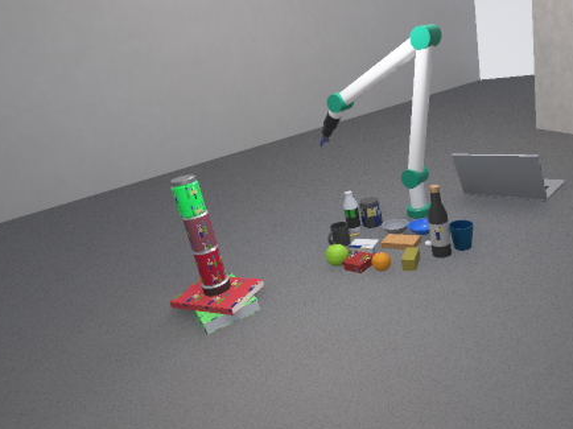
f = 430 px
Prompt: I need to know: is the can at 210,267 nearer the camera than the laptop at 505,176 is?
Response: Yes.

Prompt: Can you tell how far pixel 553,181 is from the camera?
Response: Roughly 1.7 metres from the viewpoint.

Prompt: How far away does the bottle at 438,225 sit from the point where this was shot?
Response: It's about 1.3 metres away.

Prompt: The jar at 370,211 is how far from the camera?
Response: Estimated at 1.6 metres.

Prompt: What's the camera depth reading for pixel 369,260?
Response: Close to 1.4 metres.

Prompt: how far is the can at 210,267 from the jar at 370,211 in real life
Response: Roughly 0.7 metres.

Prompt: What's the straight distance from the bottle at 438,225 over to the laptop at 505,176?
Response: They're about 0.5 metres apart.

